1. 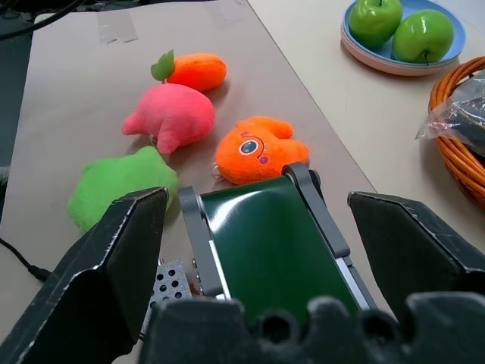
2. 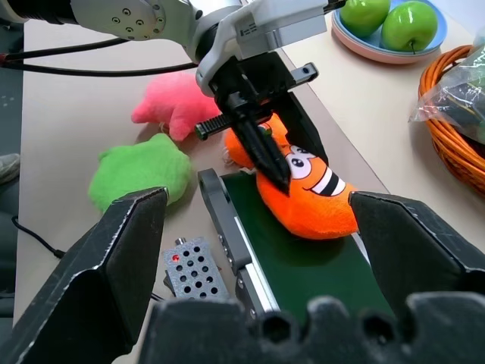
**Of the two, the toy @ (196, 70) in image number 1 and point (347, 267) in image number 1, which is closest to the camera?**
point (347, 267) in image number 1

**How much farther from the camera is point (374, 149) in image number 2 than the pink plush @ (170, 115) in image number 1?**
6.7 centimetres

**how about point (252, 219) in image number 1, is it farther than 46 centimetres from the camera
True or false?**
false

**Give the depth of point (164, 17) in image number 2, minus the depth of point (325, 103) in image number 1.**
-18.2 centimetres

